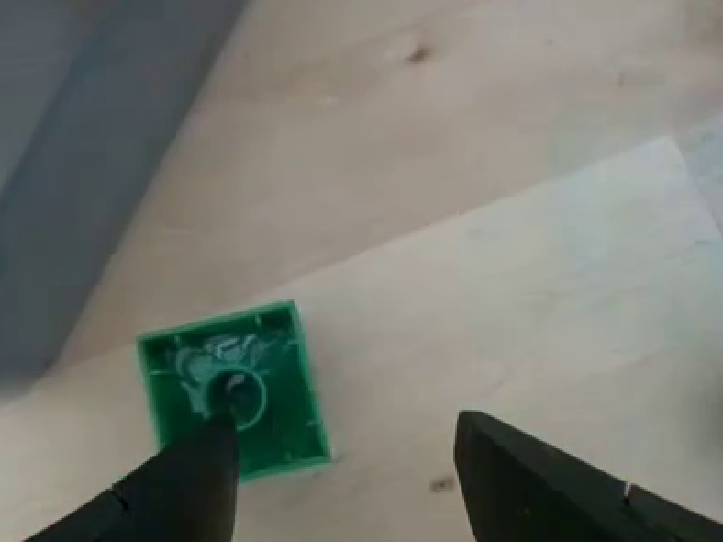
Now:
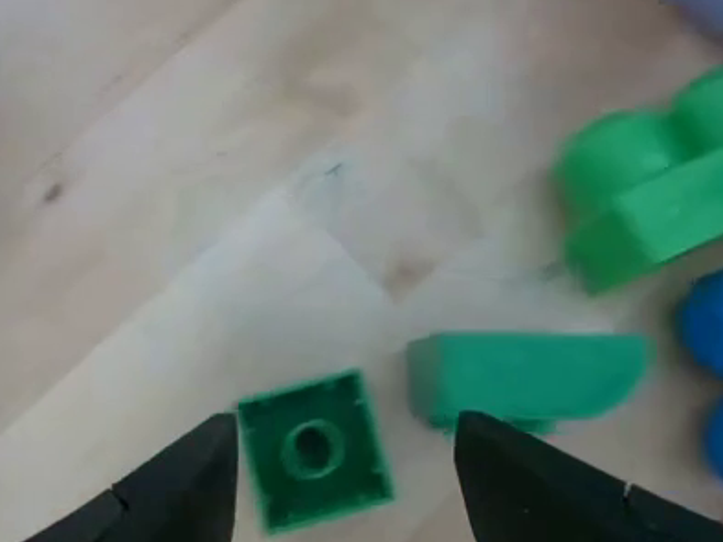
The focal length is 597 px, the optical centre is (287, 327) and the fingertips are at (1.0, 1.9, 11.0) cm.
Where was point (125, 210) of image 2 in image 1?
[490, 101]
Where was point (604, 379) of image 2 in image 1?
out of view
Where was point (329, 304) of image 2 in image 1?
[681, 284]
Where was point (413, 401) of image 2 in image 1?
out of view
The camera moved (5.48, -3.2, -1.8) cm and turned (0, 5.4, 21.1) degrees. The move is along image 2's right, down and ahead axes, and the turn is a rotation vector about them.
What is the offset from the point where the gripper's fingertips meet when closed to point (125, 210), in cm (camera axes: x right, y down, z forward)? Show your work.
Same point in image 1: (490, 101)
Lens distortion: small
Without the rotation = (490, 101) rotated by (0, -5.4, -21.1) degrees = (338, 59)
Shift in x = 338 - 125 = 213 px
Pixels from centre = 338 - 287 = 51 px
Depth = (focal length * move right - pixels from centre * move ahead) / shift = (597 * 5.48 - 51 * (-1.8)) / 213 = (3271.56 - (-91.8)) / 213 = 3363.36 / 213 = 15.8 cm
Right of the camera = (x - centre x) * depth / focal length = (125 - 287) * 15.8 / 597 = -4.3 cm
Down from the camera = (y - centre y) * depth / focal length = (210 - 327) * 15.8 / 597 = -3.1 cm
From the fingertips = (right, down, depth) - fingertips = (-4.3, -3.1, 15.8) - (1.0, 1.9, 11.0) = (-5.3, -5.0, 4.8) cm
Between the fingers? no
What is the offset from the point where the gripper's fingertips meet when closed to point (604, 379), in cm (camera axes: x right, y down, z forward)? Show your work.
Same point in image 1: out of view, so can't triangulate
Estimated depth: about 12.6 cm
Right of the camera = (x - centre x) * depth / focal length = (604 - 287) * 12.6 / 597 = 6.7 cm
Down from the camera = (y - centre y) * depth / focal length = (379 - 327) * 12.6 / 597 = 1.1 cm
From the fingertips = (right, down, depth) - fingertips = (6.7, 1.1, 12.6) - (1.0, 1.9, 11.0) = (5.7, -0.8, 1.6) cm
Between the fingers? no
